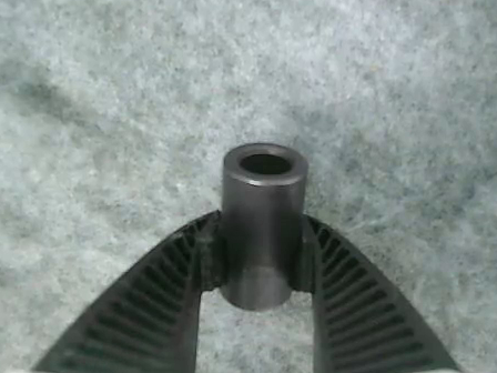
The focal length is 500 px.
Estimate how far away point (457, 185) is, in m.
0.146
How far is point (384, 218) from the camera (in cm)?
14.5
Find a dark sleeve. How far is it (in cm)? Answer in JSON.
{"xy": [264, 220], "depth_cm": 11.1}
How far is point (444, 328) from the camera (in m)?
0.148
